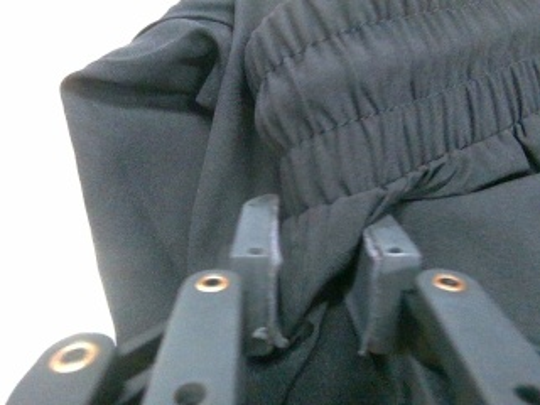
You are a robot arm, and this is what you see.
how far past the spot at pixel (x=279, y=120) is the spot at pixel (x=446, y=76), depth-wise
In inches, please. 0.8 in.
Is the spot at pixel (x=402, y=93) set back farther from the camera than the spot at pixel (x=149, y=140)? No.
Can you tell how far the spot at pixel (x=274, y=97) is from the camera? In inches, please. I'd say 4.1 in.
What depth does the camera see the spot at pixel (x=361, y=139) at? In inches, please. Its depth is about 4.2 in.
